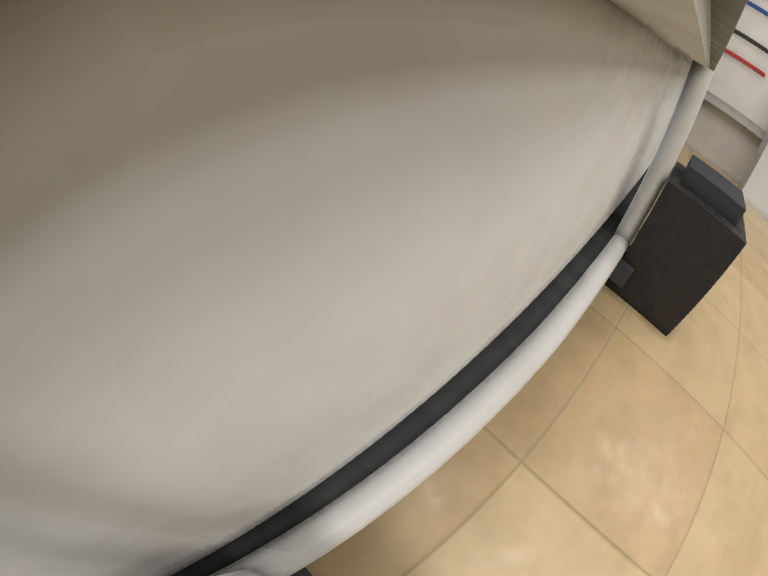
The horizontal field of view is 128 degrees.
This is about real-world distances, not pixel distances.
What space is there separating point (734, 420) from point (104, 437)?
5.249 ft

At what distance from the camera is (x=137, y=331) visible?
0.125 meters

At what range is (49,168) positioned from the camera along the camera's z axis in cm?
6.5

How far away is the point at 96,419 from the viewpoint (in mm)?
129

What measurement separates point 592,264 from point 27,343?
44.12 inches

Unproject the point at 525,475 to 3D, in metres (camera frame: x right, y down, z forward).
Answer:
(0.342, 0.453, 0.697)

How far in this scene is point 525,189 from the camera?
1.073ft

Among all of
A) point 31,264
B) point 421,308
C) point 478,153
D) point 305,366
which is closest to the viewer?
point 31,264

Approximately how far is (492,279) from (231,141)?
15.13 inches

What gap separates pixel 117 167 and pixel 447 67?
0.158 m

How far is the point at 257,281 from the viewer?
162 mm

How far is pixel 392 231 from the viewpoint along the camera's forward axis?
21.5 cm

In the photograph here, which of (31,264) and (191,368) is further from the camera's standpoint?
(191,368)

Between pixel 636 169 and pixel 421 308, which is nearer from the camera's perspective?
pixel 421 308

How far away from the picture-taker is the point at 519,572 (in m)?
0.541

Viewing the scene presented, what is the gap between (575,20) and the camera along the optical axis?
192 mm

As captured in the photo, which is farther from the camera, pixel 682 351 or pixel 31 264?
pixel 682 351

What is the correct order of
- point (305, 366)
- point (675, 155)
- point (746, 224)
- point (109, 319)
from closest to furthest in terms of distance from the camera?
point (109, 319) → point (305, 366) → point (675, 155) → point (746, 224)

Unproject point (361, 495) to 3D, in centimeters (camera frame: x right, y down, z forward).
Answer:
(-3.7, 34.2, 49.6)

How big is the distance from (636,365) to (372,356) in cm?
102.3

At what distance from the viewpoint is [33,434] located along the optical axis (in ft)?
0.323

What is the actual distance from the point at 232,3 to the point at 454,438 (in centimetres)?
63.3

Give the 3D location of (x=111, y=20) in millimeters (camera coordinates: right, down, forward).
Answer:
(-76, -75, 53)
